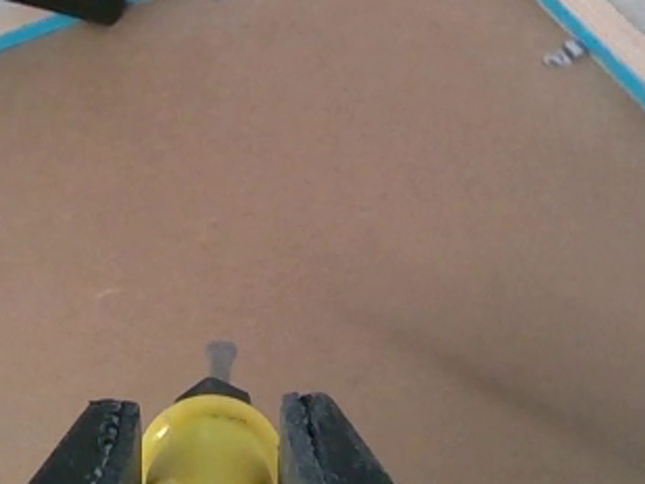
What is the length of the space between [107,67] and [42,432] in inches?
6.40

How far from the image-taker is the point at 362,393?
25.7cm

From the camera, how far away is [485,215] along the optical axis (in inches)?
11.32

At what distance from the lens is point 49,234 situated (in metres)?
0.295

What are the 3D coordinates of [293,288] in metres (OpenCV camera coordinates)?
(-0.010, 0.015, 0.276)

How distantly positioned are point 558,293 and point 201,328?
0.372 feet

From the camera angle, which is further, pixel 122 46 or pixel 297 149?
pixel 122 46

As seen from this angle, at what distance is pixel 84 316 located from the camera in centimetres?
27.5

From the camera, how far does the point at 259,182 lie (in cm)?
30.1

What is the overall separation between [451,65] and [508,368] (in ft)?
0.419

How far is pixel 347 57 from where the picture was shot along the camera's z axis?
335 millimetres

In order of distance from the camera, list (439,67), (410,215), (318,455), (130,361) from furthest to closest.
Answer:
(439,67)
(410,215)
(130,361)
(318,455)

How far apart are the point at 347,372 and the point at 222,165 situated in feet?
0.308

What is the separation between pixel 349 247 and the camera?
0.931ft

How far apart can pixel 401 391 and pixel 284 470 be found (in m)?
0.172

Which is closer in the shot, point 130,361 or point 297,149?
point 130,361

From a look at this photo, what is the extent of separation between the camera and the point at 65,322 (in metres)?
0.274

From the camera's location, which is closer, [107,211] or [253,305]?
[253,305]

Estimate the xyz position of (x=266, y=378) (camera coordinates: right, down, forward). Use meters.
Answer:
(-0.018, 0.042, 0.259)

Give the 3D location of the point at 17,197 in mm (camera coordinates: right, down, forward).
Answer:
(-118, -17, 306)

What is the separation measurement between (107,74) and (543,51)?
17.9cm

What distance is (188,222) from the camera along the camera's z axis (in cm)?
29.3

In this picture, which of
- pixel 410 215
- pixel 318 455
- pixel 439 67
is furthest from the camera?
pixel 439 67
